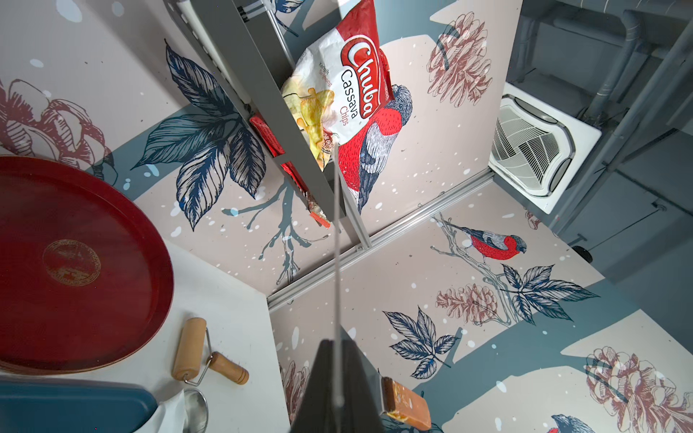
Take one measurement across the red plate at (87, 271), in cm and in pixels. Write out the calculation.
Physical size ≈ 29.4 cm
Edges: (86, 173), (86, 370)
Apparent size = 370 − 173 = 197 px
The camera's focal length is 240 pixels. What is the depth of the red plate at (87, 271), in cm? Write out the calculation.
Depth = focal length × physical size ÷ apparent size = 240 × 29.4 ÷ 197 = 35.8 cm
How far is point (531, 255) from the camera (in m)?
0.74
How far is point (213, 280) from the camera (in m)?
0.64
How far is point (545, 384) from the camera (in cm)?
59.1
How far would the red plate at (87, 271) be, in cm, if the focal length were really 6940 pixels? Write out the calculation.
Depth = focal length × physical size ÷ apparent size = 6940 × 29.4 ÷ 197 = 1035.7 cm
